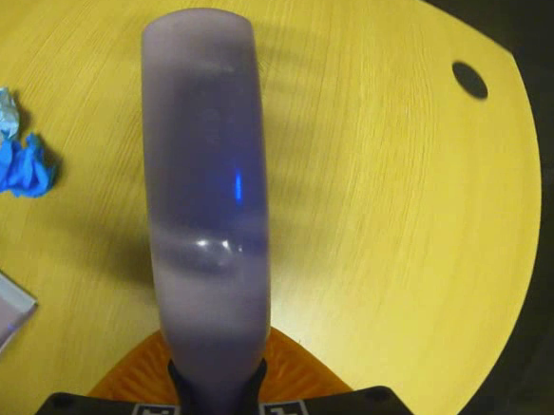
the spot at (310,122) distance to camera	210 millimeters
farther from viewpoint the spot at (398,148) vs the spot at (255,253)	The spot at (398,148)
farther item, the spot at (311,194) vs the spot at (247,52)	The spot at (311,194)
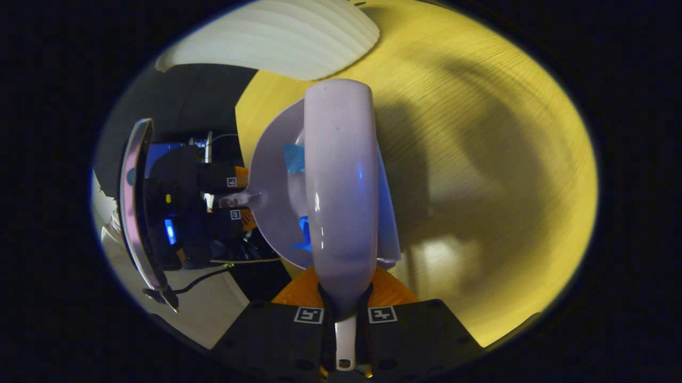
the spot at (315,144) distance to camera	88 millimeters
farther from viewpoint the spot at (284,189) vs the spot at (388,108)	The spot at (284,189)
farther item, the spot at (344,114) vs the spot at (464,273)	The spot at (464,273)
